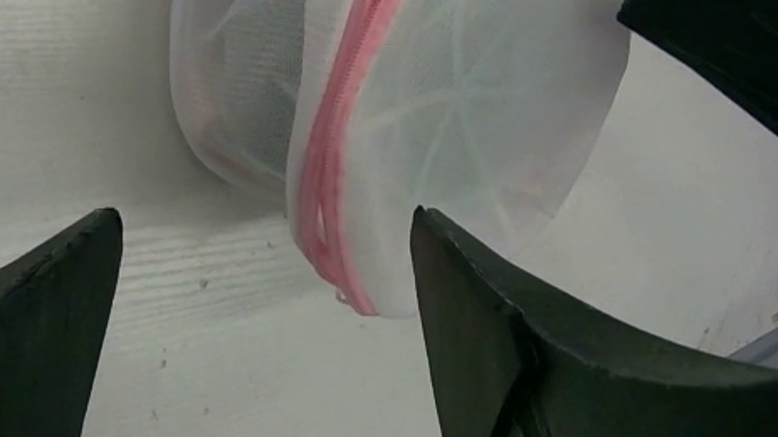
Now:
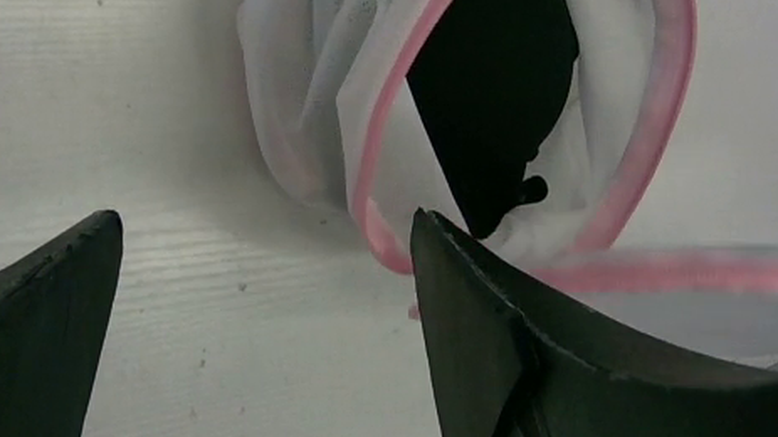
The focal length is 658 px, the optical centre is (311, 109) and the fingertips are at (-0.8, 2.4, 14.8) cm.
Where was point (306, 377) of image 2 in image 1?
[272, 376]
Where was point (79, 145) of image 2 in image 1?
[31, 138]
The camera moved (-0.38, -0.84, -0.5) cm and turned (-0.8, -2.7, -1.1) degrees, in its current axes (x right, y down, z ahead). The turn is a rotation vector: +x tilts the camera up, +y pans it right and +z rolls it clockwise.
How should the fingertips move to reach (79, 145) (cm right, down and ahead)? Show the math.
Same point in image 1: (31, 138)
Lens distortion: small
Without the rotation = (31, 138) rotated by (0.8, 2.7, 1.1) degrees = (67, 123)
Disparity in y = 123 − 145 = -22 px
Pixels from centre = 123 − 109 = 14 px
Depth = (focal length × move down − pixels from centre × move ahead) / disparity = (658 × (-0.84) − 14 × (-0.5)) / (-22) = (-552.72 − (-7)) / (-22) = -545.72 / (-22) = 24.8 cm
Right of the camera = (x − centre x) × depth / focal length = (79 − 311) × 24.8 / 658 = -8.7 cm
Down from the camera = (y − centre y) × depth / focal length = (145 − 109) × 24.8 / 658 = 1.4 cm
From the fingertips = (right, down, depth) − fingertips = (-8.7, 1.4, 24.8) − (-0.8, 2.4, 14.8) = (-7.9, -1.0, 10.0) cm
Between the fingers? no
